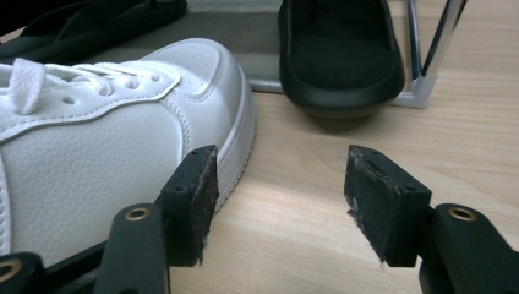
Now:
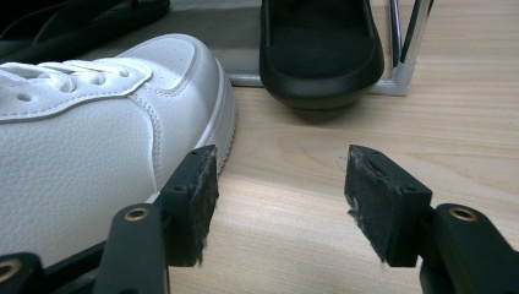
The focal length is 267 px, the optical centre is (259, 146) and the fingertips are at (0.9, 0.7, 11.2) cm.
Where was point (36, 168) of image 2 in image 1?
[80, 170]
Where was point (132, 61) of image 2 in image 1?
[160, 65]
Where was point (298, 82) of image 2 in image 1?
[319, 92]
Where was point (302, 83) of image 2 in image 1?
[324, 93]
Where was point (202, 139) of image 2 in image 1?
[226, 144]
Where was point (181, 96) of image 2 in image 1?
[208, 101]
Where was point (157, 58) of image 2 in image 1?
[183, 62]
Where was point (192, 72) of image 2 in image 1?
[218, 78]
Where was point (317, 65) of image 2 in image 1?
[339, 75]
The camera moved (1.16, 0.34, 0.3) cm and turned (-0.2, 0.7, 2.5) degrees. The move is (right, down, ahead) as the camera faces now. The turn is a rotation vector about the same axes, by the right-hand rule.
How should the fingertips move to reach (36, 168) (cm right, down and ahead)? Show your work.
Same point in image 1: (80, 170)
Lens distortion: small
With the camera's turn undone = (80, 170) rotated by (0.2, -0.7, -2.5) degrees = (77, 177)
Shift in x = 77 − 36 = 41 px
Pixels from centre = 77 − 259 = -182 px
Depth = (focal length × move right − pixels from centre × move ahead) ÷ shift = (267 × 1.16 − (-182) × 0.3) ÷ 41 = (309.72 − (-54.6)) ÷ 41 = 364.32 ÷ 41 = 8.9 cm
Right of the camera = (x − centre x) × depth ÷ focal length = (36 − 259) × 8.9 ÷ 267 = -7.4 cm
Down from the camera = (y − centre y) × depth ÷ focal length = (168 − 146) × 8.9 ÷ 267 = 0.7 cm
From the fingertips = (right, down, depth) − fingertips = (-7.4, 0.7, 8.9) − (0.9, 0.7, 11.2) = (-8.3, 0.0, -2.3) cm
Between the fingers? no
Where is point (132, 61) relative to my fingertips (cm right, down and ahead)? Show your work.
Same point in image 1: (160, 65)
Lens distortion: small
With the camera's turn undone = (160, 65) rotated by (0.2, -0.7, -2.5) degrees = (153, 68)
Shift in x = 153 − 132 = 21 px
Pixels from centre = 153 − 259 = -106 px
Depth = (focal length × move right − pixels from centre × move ahead) ÷ shift = (267 × 1.16 − (-106) × 0.3) ÷ 21 = (309.72 − (-31.8)) ÷ 21 = 341.52 ÷ 21 = 16.3 cm
Right of the camera = (x − centre x) × depth ÷ focal length = (132 − 259) × 16.3 ÷ 267 = -7.8 cm
Down from the camera = (y − centre y) × depth ÷ focal length = (61 − 146) × 16.3 ÷ 267 = -5.2 cm
From the fingertips = (right, down, depth) − fingertips = (-7.8, -5.2, 16.3) − (0.9, 0.7, 11.2) = (-8.7, -5.9, 5.1) cm
Between the fingers? no
